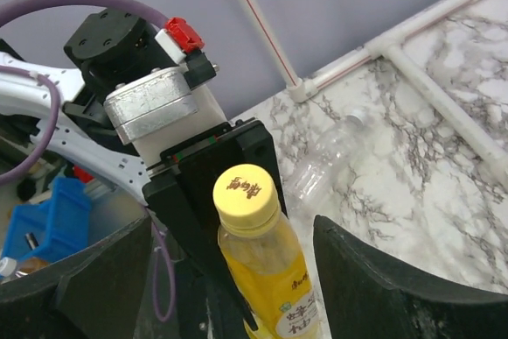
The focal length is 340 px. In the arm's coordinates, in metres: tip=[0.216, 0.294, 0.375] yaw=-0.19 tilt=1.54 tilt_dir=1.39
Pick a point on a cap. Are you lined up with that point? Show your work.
Cap: pixel (244, 198)
Where the gripper would land if lowered straight down: (275, 264)
Offset right in the picture ≈ 0.004 m
Offset up in the picture ≈ 0.014 m
Picture right, in the arm's axes = (cos(yaw), sin(yaw)) = (cos(-0.19), sin(-0.19)) = (0.982, -0.189)
Picture up, in the arm's axes = (-sin(yaw), cos(yaw)) = (0.189, 0.982)
Move = offset right × picture right + offset up × picture up = 0.004 × (0.982, -0.189) + 0.014 × (0.189, 0.982) = (0.007, 0.013) m
Target = tip + move = (0.216, 0.294) + (0.007, 0.013) = (0.223, 0.307) m
Distance to move = √(0.007² + 0.013²) = 0.015 m
Lined up (within 0.02 m)? 0.015 < 0.02, so yes
